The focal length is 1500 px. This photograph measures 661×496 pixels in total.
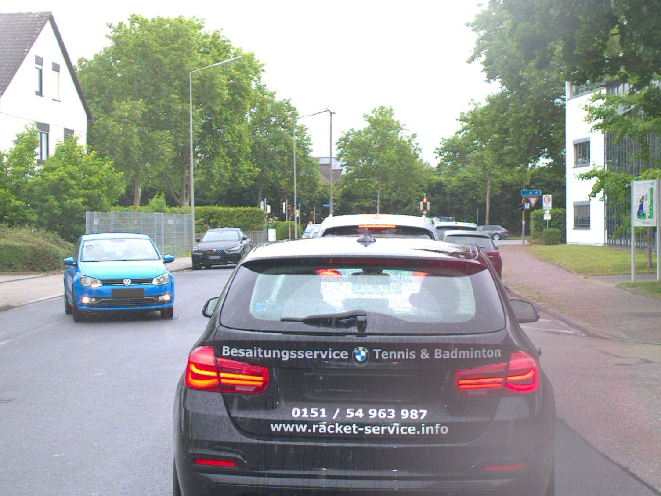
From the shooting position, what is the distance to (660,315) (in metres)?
25.6

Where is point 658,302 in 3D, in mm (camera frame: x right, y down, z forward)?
(6426, 1060, 29511)

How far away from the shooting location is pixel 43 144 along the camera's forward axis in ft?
176

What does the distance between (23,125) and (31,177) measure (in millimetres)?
6350

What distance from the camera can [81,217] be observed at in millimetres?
55388

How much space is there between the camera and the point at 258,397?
6.31 meters

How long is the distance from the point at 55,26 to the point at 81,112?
5122 mm

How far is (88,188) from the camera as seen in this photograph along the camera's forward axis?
171 ft

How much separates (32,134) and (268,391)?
1934 inches

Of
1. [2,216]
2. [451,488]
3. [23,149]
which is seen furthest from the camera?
[23,149]

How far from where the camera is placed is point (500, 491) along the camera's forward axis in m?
6.20

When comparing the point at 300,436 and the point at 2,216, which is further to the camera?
the point at 2,216

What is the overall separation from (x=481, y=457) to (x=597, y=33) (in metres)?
25.1

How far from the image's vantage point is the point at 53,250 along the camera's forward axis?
45.4 meters

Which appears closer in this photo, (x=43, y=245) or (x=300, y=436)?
(x=300, y=436)

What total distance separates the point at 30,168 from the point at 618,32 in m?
26.9

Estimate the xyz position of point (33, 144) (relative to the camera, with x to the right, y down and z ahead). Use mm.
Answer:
(-10481, -3618, 53068)

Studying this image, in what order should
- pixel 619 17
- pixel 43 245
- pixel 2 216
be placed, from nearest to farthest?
pixel 619 17
pixel 43 245
pixel 2 216

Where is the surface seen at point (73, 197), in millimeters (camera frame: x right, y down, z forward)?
(-8927, -1733, 52185)

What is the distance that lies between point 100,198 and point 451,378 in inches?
1871

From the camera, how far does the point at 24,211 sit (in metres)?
51.5

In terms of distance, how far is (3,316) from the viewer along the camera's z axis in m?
27.6
